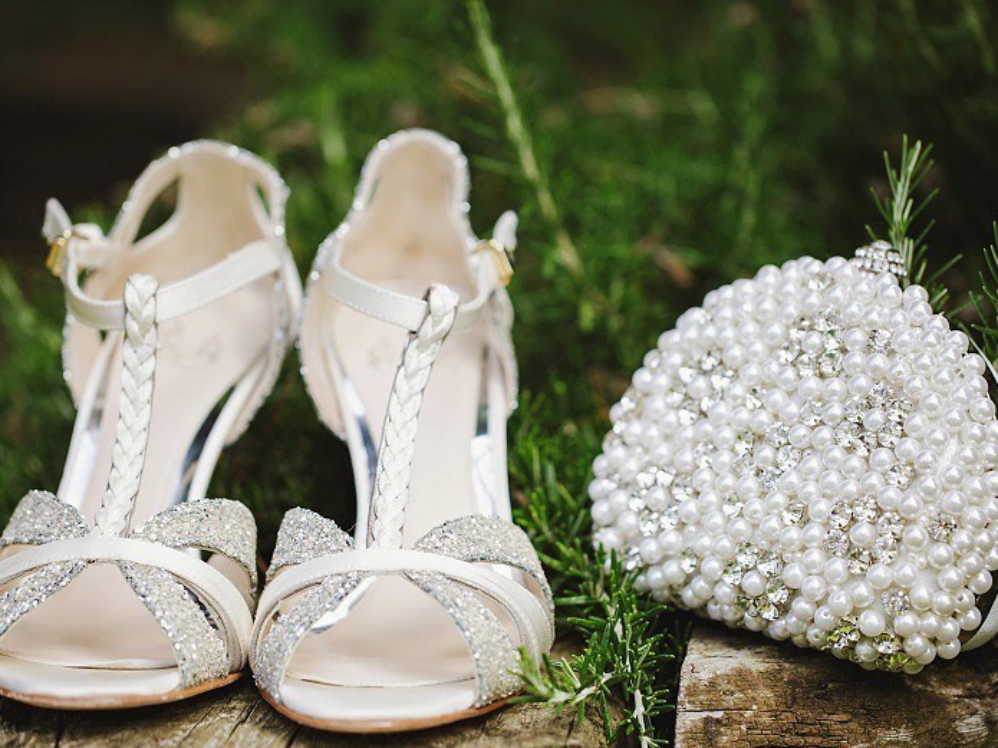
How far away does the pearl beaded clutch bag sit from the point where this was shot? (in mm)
Roughly 384 millimetres from the viewpoint.
